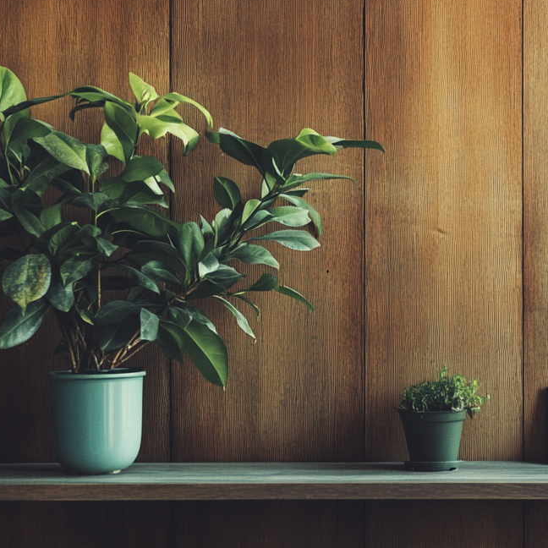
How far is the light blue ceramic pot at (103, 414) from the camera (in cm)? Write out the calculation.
Edges: (98, 372), (98, 473)
Actual span ≈ 19.7 cm
Span in the image = 473 − 372 = 101 px
Focal length ≈ 690 px
Depth = focal length × actual span / span in the image = 690 × 19.7 / 101 = 134.6 cm
